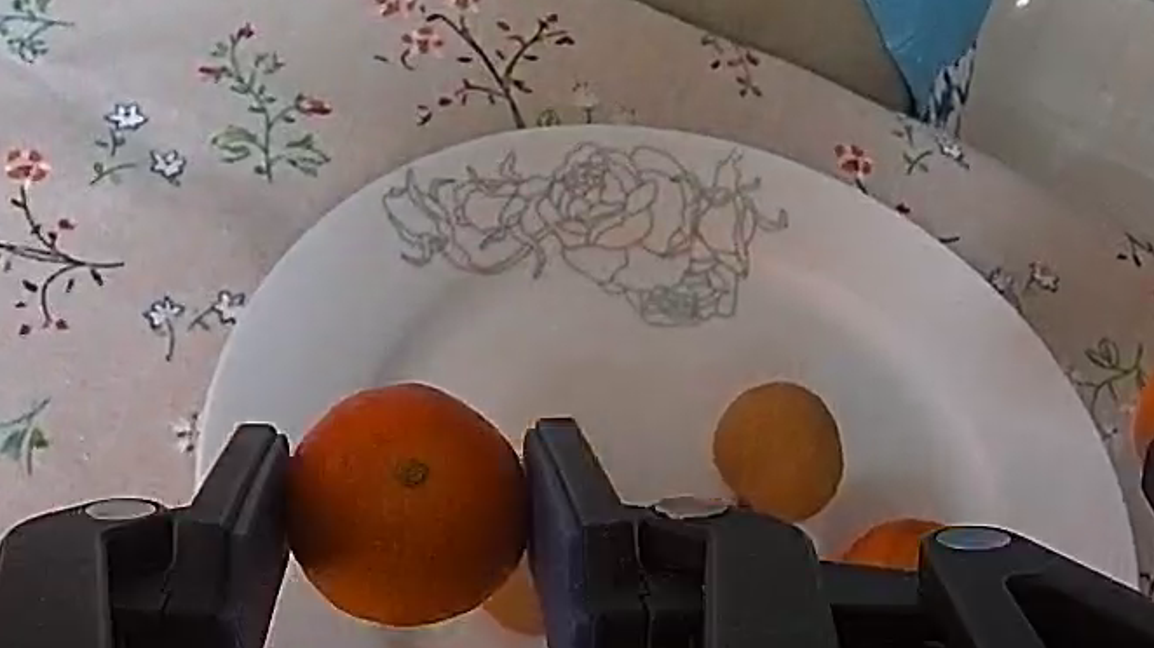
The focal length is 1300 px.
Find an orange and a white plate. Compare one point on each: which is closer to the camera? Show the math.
Orange: at (408, 507), depth ~ 13.4 cm
White plate: at (923, 333), depth ~ 29.7 cm
Depths: 13.4 < 29.7
Closer to the camera: orange
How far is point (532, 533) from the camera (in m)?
0.136
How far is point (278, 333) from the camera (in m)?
0.267
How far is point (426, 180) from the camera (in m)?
0.303
